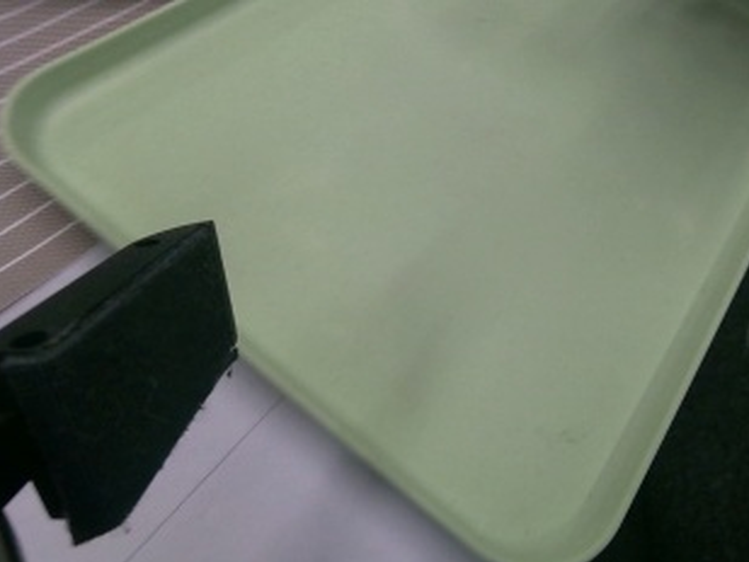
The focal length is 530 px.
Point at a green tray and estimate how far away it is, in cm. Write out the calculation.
Position in the image: (452, 243)
Edges: (127, 29), (719, 320)
Span in pixels = √((719 − 127)² + (320 − 29)²) = 660 px
Actual span ≈ 27.3 cm
Depth = focal length × actual span ÷ span in pixels = 530 × 27.3 ÷ 660 = 21.9 cm
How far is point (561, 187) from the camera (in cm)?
23.9
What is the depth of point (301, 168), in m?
0.216
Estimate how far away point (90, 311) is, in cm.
6.1
